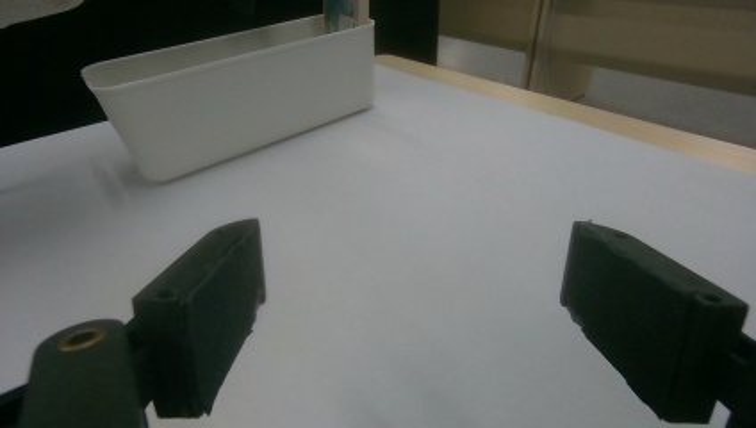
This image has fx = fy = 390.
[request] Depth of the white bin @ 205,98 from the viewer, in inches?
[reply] about 13.5 inches
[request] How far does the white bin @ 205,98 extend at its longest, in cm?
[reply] about 25.4 centimeters
